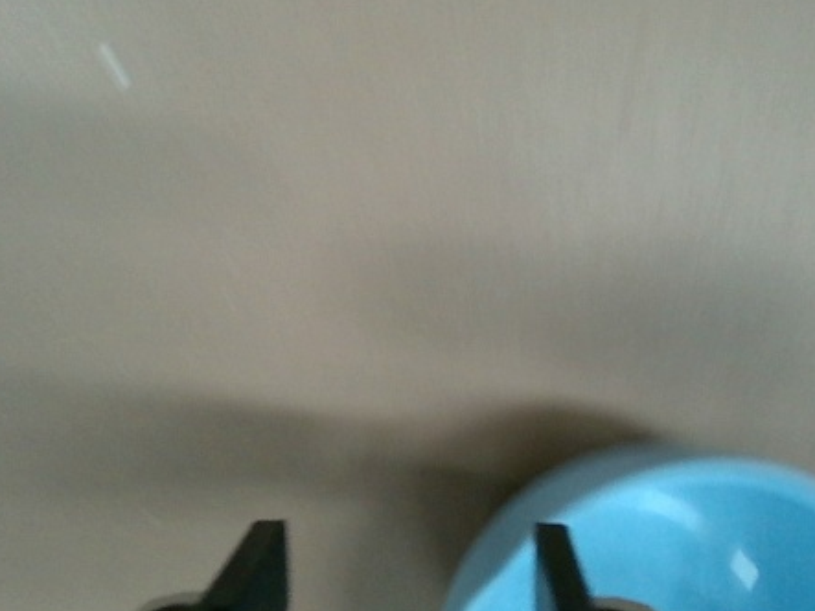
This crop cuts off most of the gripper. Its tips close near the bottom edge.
Determine whether the blue bowl at 722,586 is within 80 mm of the end-effector fingertips. (Y/N) -> N
